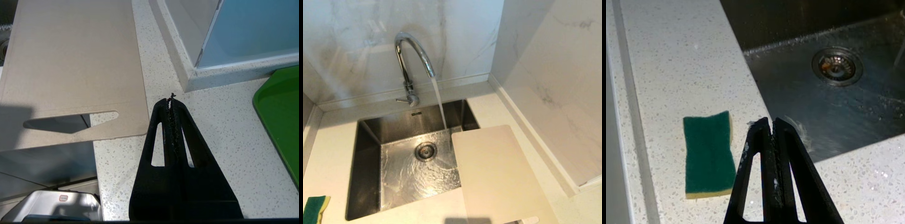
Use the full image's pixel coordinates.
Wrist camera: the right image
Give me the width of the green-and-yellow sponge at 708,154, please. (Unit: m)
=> around 0.053 m
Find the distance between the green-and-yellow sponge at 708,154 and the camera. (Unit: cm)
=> around 34.0 cm
